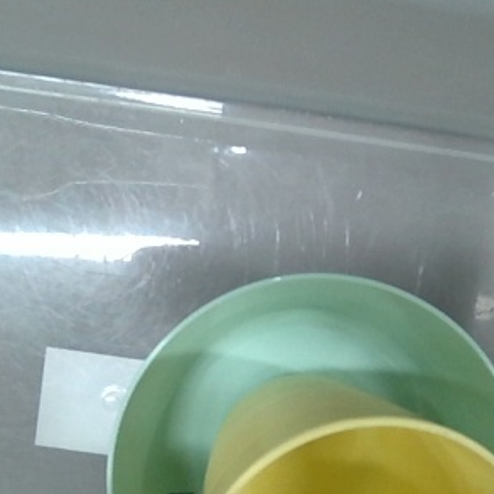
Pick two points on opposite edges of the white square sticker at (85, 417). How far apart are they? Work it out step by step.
Real size ~ 3.5 cm
Edges: (81, 452), (95, 354)
Size in pixels = sqrt((95 - 81)**2 + (452 - 354)**2) = 99 px
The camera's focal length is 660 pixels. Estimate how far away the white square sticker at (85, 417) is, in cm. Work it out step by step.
Depth = focal length * real size / size in pixels = 660 * 3.5 / 99 = 23.3 cm
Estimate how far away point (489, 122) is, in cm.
20.8
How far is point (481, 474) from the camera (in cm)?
16.1
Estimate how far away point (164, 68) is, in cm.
20.6
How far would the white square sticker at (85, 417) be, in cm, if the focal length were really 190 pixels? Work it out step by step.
Depth = focal length * real size / size in pixels = 190 * 3.5 / 99 = 6.7 cm
